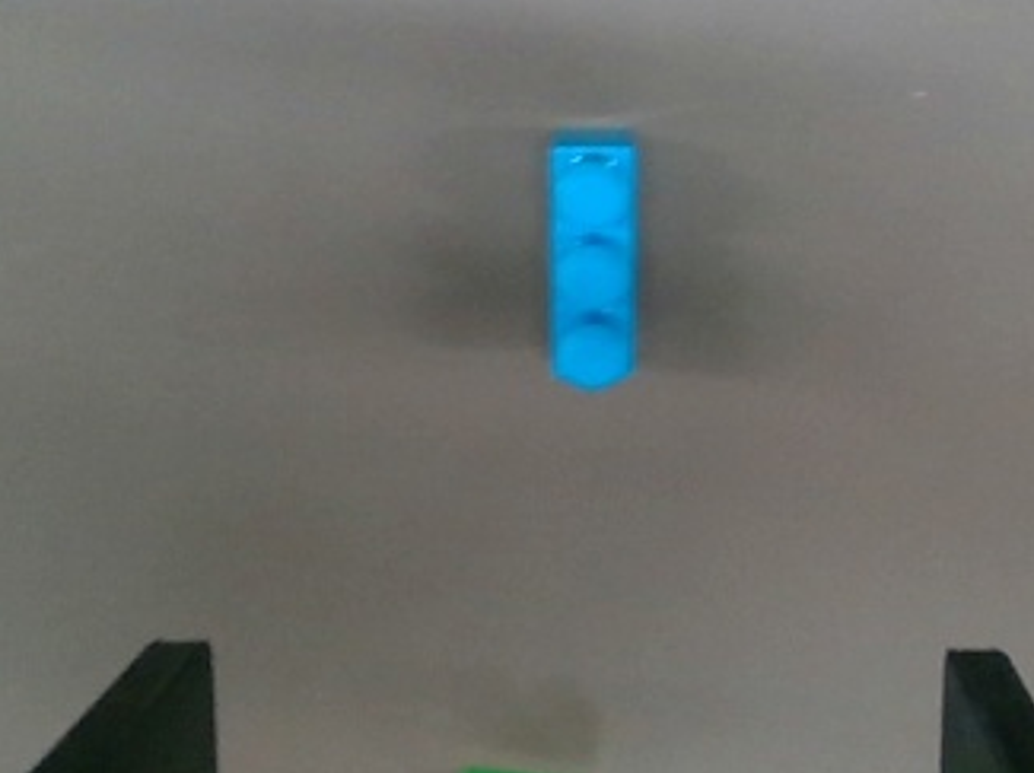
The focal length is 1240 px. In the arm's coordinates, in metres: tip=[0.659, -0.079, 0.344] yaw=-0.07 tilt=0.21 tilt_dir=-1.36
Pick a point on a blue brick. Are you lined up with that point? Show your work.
Blue brick: at (593, 163)
Where the gripper would land: (583, 114)
Offset right in the picture ≈ 0.004 m
Offset up in the picture ≈ -0.010 m
Picture right, in the arm's axes = (cos(yaw), sin(yaw)) = (cos(-0.07), sin(-0.07)) = (0.998, -0.070)
Picture up, in the arm's axes = (-sin(yaw), cos(yaw)) = (0.070, 0.998)
Move = offset right × picture right + offset up × picture up = 0.004 × (0.998, -0.070) + (-0.010) × (0.070, 0.998) = (0.003, -0.010) m
Goal = tip + move = (0.659, -0.079) + (0.003, -0.010) = (0.662, -0.089) m
Length of the move = √(0.003² + (-0.010)²) = 0.010 m
Lined up (within 0.02 m)? 0.010 < 0.02, so yes
